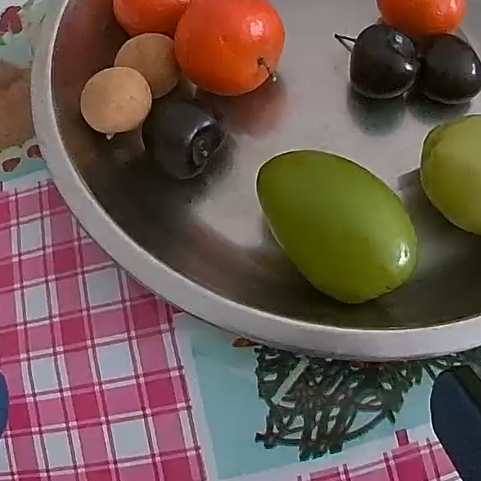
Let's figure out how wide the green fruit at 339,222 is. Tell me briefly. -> I'd estimate 1.4 inches.
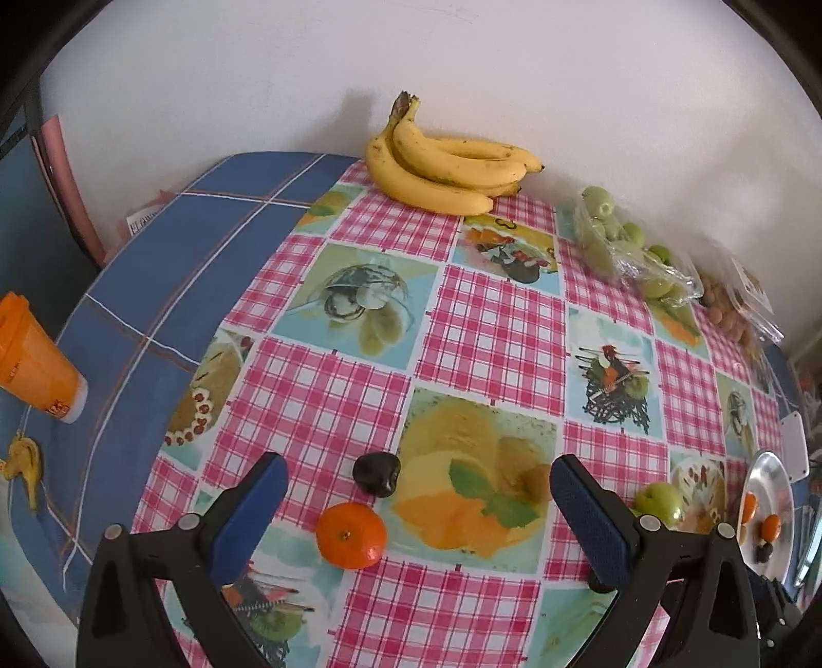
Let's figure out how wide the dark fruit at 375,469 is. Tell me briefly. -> I'd estimate 1.0 inches.
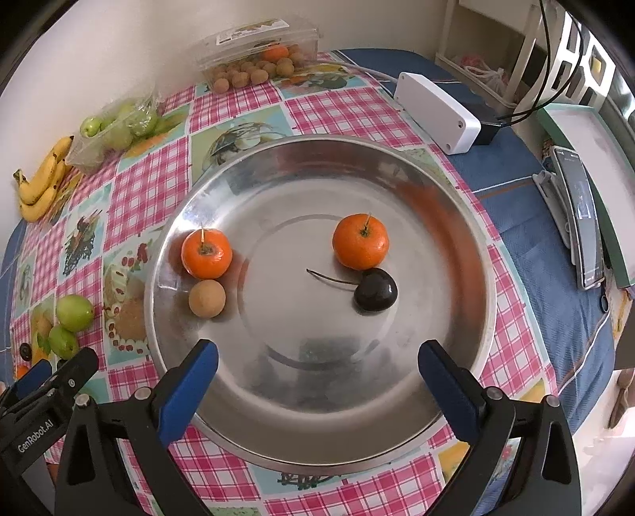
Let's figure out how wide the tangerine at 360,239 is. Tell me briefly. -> I'd estimate 1.4 inches.
